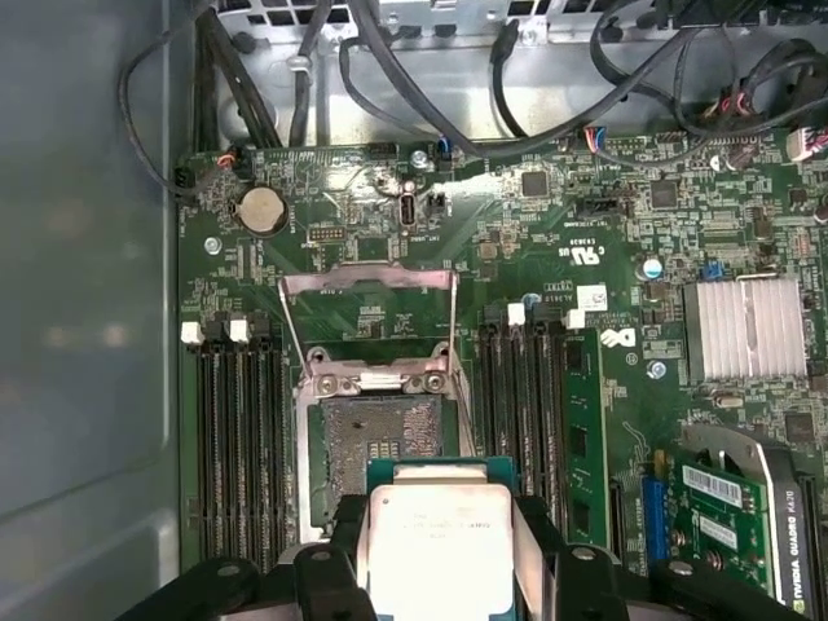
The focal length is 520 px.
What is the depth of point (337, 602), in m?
0.090
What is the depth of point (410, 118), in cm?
24.8
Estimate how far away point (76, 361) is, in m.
0.164
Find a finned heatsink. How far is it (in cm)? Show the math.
Pixel: (743, 322)
Edges: (689, 332), (802, 326)
Size in the image = √((802 − 689)² + (332 − 326)²) = 113 px
True size ≈ 4.6 cm
Distance = focal length × true size / size in the image = 520 × 4.6 / 113 = 21.2 cm
